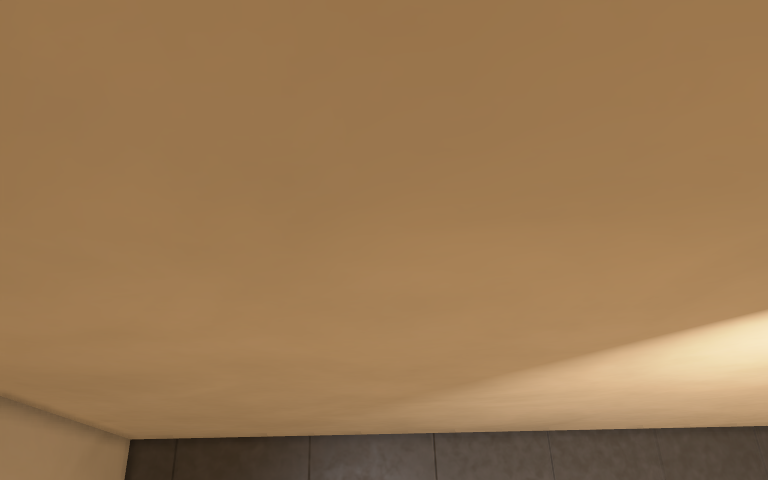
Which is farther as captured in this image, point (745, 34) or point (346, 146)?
point (346, 146)

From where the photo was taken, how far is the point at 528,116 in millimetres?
285

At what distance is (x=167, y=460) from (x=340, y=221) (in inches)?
69.20

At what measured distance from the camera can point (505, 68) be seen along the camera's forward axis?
0.25 meters

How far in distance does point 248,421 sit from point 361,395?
1.655 ft

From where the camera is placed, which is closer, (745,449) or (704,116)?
(704,116)

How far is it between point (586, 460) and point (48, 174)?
7.104 feet

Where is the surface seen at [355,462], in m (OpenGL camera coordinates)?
(-0.101, -0.785, -1.913)

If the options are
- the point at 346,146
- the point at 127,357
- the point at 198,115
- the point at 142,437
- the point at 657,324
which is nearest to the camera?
the point at 198,115

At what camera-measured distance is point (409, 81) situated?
0.26 m

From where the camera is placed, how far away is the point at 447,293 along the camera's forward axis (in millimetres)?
545

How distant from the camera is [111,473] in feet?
5.38

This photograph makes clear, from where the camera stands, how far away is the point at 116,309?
0.56m

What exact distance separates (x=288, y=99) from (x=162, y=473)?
6.172 feet

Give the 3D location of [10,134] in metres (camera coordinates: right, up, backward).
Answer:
(-0.196, 0.055, -0.284)

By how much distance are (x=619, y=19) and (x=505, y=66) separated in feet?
0.16

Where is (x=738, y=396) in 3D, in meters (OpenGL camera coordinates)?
(0.884, -0.390, -1.352)

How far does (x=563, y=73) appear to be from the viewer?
25.6cm

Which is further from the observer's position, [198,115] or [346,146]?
[346,146]

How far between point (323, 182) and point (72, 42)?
0.501 ft

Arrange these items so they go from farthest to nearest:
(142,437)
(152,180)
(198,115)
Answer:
(142,437)
(152,180)
(198,115)

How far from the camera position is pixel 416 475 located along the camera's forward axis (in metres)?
1.93

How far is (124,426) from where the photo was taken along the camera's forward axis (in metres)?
1.48
